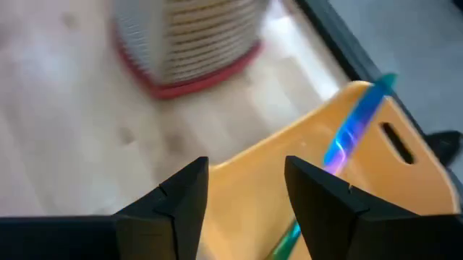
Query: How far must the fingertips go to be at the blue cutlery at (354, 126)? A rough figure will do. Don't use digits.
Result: six inches
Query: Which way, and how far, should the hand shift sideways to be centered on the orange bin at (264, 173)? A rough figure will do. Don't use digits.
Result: right by one inch
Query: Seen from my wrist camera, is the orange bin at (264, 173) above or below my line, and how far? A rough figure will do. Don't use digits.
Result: down by three inches
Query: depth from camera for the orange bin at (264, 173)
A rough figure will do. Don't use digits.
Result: ten inches
